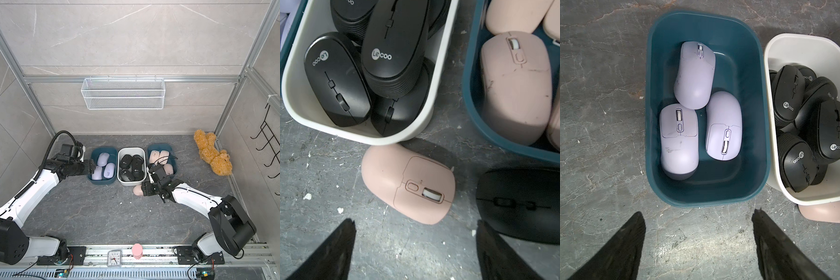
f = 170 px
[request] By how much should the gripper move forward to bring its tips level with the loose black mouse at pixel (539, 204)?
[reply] 3.5 centimetres
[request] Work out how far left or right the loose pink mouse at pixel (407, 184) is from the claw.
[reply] left: 1.0 centimetres
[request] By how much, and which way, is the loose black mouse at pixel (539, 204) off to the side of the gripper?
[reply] right: 10.0 centimetres
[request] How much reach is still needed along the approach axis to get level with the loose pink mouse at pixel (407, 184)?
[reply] 5.7 centimetres
